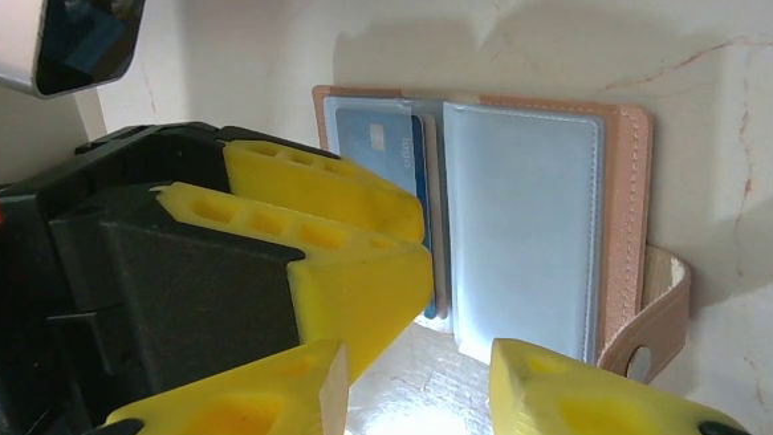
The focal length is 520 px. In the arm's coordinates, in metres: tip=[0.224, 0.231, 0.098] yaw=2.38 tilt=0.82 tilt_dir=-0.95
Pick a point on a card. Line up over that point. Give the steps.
Card: pixel (375, 146)
Where the gripper would land: (628, 236)
Offset right in the image ≈ -0.108 m
Offset up in the image ≈ 0.005 m
Image right, in the arm's axes = (cos(yaw), sin(yaw)) = (cos(2.38), sin(2.38)) = (-0.724, 0.690)
Image up, in the arm's axes = (-sin(yaw), cos(yaw)) = (-0.690, -0.724)
Move = offset right * image right + offset up * image up = -0.108 * (-0.724, 0.690) + 0.005 * (-0.690, -0.724) = (0.075, -0.078) m
Target = tip + move = (0.224, 0.231) + (0.075, -0.078) = (0.299, 0.153) m
Length of the move = sqrt(0.075^2 + (-0.078)^2) = 0.108 m
Lined up to begin with (within 0.02 m)? 0.108 >= 0.02, so no
